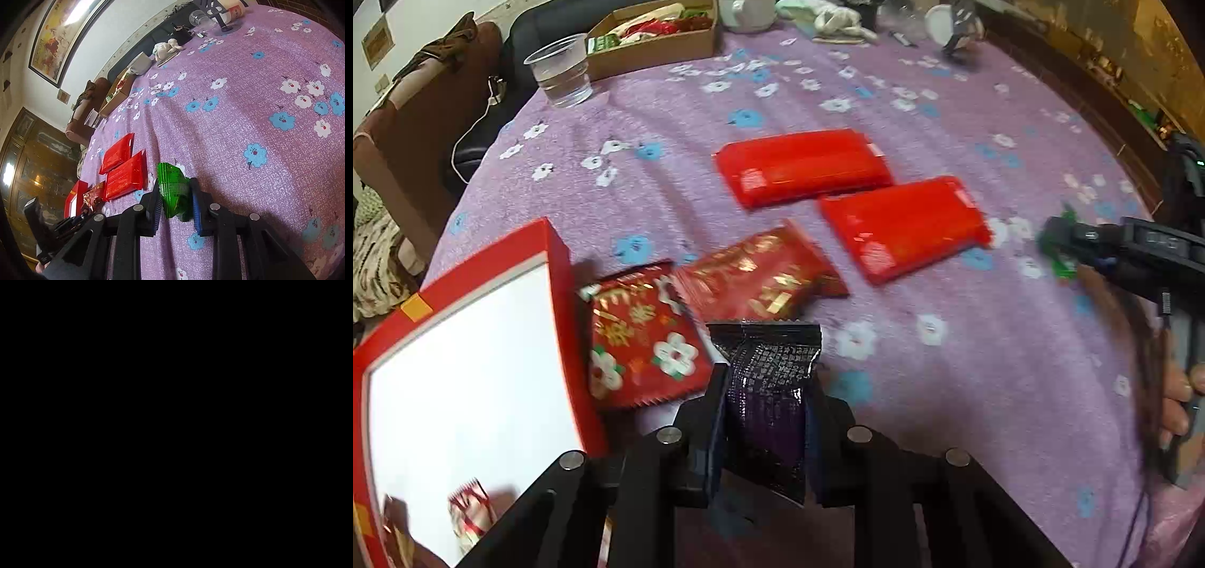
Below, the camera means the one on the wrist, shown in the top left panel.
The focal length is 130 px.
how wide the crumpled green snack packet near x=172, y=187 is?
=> roughly 24mm
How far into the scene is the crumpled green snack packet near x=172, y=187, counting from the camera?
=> roughly 96mm
